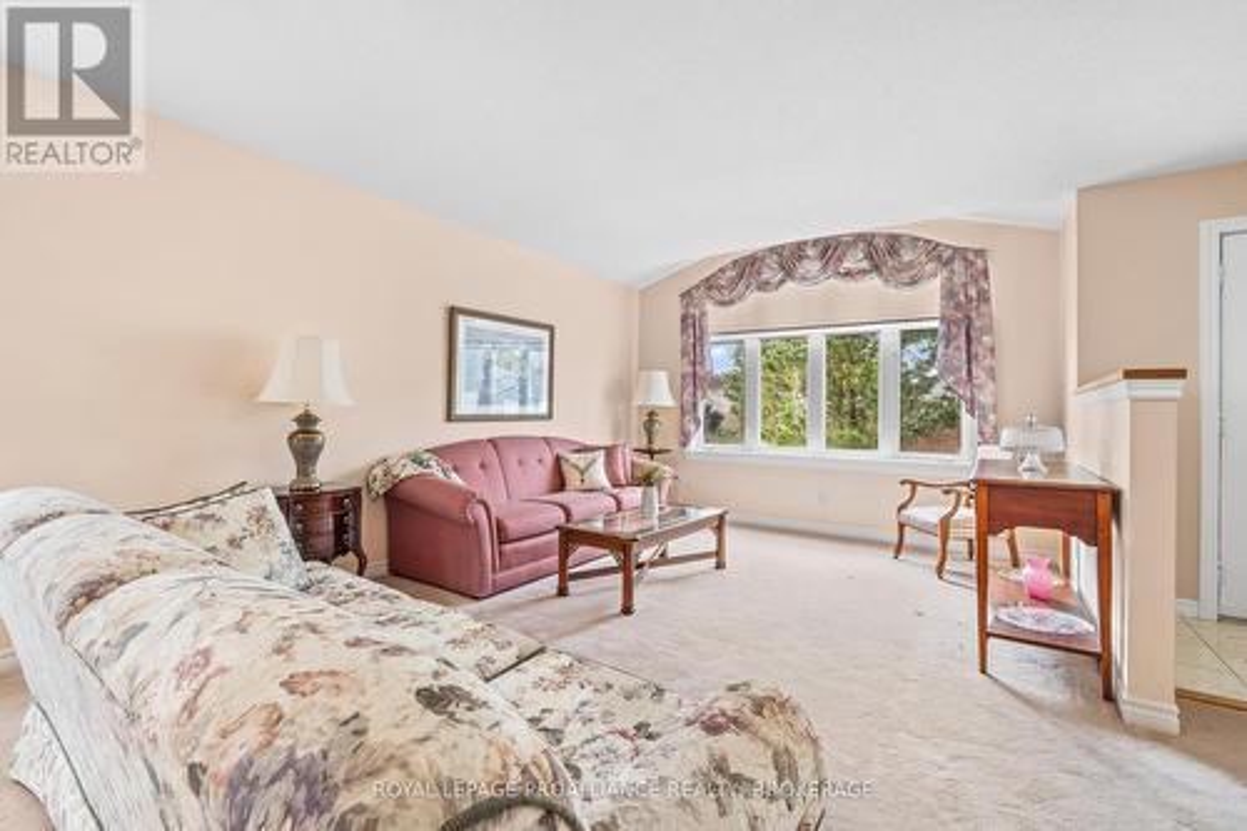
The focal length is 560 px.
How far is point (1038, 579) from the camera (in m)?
2.629
